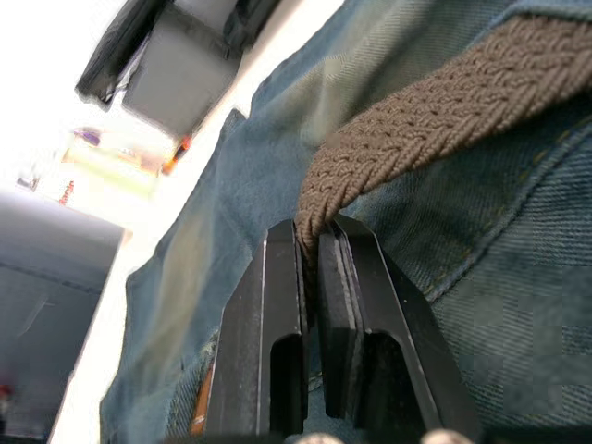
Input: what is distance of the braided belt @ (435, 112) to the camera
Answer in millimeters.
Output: It's about 70 mm away.
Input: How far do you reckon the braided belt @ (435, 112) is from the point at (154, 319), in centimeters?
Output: Around 29.3 cm.
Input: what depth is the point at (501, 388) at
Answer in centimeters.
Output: Its depth is about 7.0 cm.
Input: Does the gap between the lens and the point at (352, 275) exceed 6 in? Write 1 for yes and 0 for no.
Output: 0
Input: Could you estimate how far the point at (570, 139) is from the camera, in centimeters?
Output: 6.7 cm, roughly.
